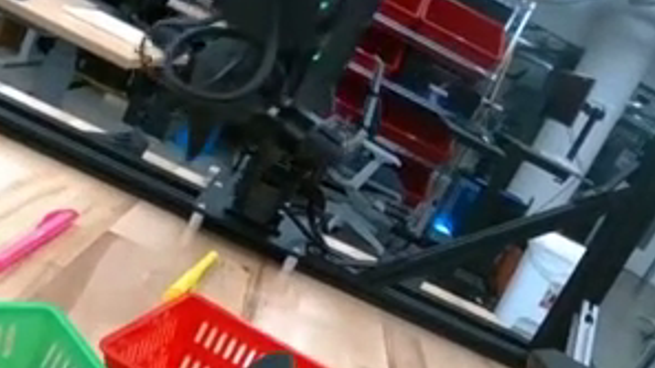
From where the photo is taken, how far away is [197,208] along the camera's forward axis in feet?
2.44

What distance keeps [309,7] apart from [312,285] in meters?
0.35

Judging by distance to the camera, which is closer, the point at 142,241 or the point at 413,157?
the point at 142,241

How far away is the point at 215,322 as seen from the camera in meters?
0.45

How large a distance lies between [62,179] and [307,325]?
27.7 cm

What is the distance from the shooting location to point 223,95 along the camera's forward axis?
0.49 metres

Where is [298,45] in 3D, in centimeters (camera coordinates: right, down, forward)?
(-1.9, -9.0, 48.6)

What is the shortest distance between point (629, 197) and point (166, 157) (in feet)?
1.74

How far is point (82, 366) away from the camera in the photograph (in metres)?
0.33

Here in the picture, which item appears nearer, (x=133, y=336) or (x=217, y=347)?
(x=133, y=336)

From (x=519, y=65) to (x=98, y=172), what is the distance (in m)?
4.05

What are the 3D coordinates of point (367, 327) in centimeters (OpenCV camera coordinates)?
(4.0, 14.4, 70.2)

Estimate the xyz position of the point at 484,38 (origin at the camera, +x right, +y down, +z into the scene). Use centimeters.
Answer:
(96.6, -88.4, 448.6)

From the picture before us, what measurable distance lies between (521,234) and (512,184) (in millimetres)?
3550

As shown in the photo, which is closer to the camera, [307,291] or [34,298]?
[34,298]

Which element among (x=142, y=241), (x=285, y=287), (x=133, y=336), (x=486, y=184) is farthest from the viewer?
(x=486, y=184)

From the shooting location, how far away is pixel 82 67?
90.65 inches

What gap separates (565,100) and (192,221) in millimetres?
3679

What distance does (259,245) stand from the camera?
29.68 inches

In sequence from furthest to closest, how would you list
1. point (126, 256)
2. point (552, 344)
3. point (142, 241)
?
point (552, 344), point (142, 241), point (126, 256)

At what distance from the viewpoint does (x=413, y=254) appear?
776 millimetres

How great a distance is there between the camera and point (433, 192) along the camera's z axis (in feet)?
14.54

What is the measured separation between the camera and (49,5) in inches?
81.31
